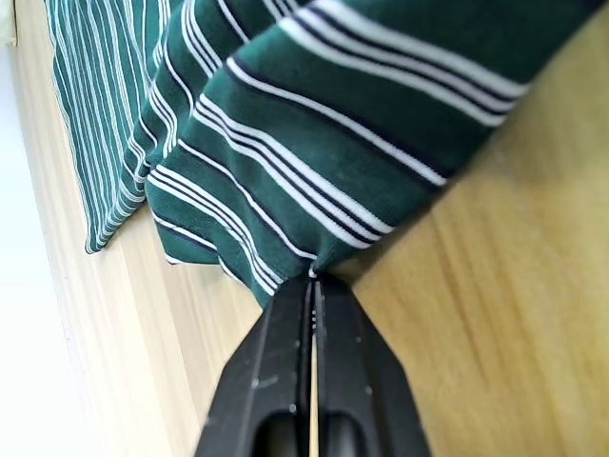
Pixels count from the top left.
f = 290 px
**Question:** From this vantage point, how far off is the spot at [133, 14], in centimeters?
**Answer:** 15.6 cm

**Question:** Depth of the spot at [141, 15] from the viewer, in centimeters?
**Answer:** 14.9 cm

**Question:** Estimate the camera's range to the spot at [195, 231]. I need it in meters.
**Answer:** 0.122 m

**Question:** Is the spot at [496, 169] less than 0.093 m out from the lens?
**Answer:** yes

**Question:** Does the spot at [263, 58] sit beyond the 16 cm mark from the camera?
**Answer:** no

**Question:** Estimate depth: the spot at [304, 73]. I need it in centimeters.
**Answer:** 6.7 cm

